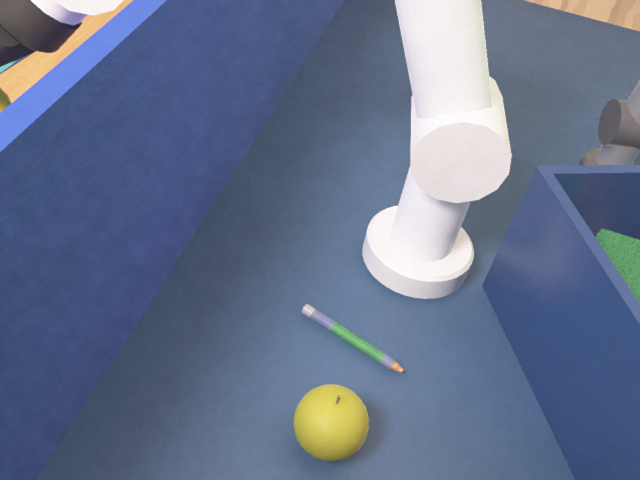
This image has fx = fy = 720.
Of point (268, 303) and point (61, 455), the camera is farther from point (268, 303).
Of point (18, 380) and the pen @ (352, 338), the camera is farther from the pen @ (352, 338).
Point (123, 399) has a depth from the camera of 0.626 m.
Looking through the camera, point (438, 363) is about 0.708 m away.
Seen from the camera, point (122, 357) lies at a depth of 0.657 m.
The distance separating point (268, 303) and the pen @ (352, 338) is roughly 0.095 m.
In this image, the depth of point (353, 357) is roughly 0.697 m.
